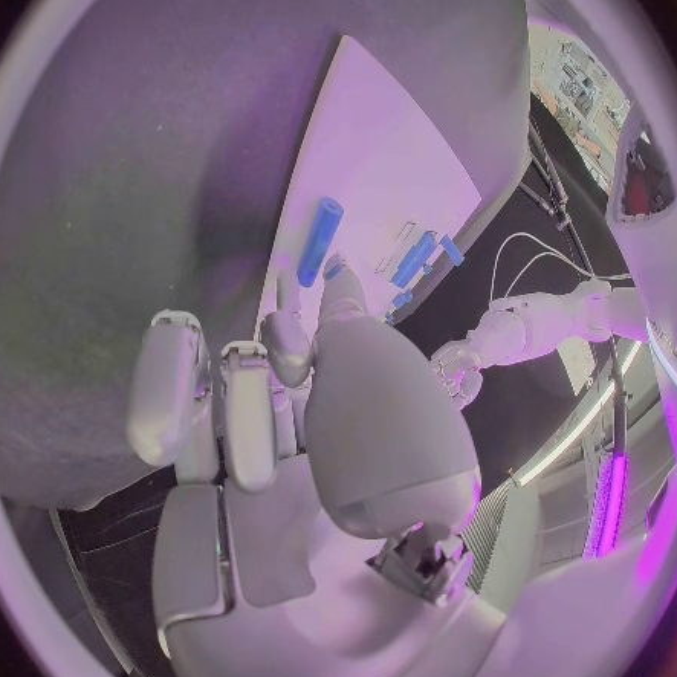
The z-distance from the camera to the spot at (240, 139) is 0.058 meters.
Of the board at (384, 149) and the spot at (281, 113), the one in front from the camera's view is the spot at (281, 113).
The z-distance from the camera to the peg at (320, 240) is 0.111 meters.
